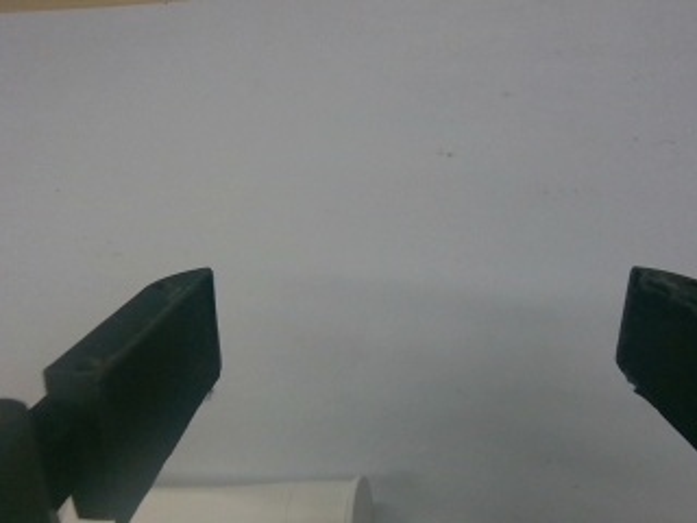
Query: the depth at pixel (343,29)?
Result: Approximately 12.2 inches.
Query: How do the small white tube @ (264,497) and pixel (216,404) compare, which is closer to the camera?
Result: The small white tube @ (264,497).
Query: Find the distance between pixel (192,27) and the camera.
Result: Approximately 14.1 inches.
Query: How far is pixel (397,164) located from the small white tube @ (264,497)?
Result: Approximately 6.1 inches.
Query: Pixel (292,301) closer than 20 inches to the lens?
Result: Yes.
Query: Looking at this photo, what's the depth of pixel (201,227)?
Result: Approximately 9.3 inches.
